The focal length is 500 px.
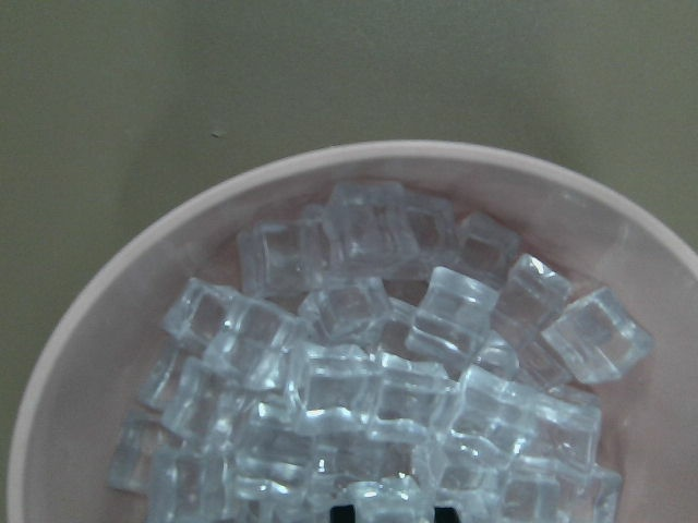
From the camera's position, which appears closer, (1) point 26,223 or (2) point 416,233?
(2) point 416,233

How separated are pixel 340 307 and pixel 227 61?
0.112 m

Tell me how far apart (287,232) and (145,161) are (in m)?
0.088

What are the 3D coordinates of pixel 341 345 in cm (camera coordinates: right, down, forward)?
(-0.3, 2.7, 15.8)

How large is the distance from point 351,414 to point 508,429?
53 mm

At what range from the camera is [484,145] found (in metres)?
0.210

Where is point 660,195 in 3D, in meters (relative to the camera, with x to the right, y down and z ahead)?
(0.134, -0.028, 0.217)

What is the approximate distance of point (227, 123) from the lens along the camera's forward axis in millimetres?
204

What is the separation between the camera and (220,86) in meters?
0.201

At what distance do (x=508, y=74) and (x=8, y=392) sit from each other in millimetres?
255

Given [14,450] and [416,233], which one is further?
[416,233]

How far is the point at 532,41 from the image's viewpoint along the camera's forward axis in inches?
7.97

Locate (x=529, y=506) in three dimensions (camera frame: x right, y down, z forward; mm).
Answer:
(61, 84, 171)

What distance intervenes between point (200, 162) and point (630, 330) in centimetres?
17.0

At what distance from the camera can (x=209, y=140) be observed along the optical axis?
20.5 centimetres

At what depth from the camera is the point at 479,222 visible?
16.6 cm

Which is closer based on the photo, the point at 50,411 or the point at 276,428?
the point at 50,411

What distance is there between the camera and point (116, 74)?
19.9 cm

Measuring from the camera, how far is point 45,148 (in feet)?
0.667

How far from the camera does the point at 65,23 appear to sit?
19.5cm

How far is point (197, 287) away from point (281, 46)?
102 millimetres

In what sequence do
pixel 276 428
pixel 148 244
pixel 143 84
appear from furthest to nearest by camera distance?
pixel 143 84 > pixel 276 428 > pixel 148 244

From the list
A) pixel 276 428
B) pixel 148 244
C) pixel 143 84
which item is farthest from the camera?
pixel 143 84
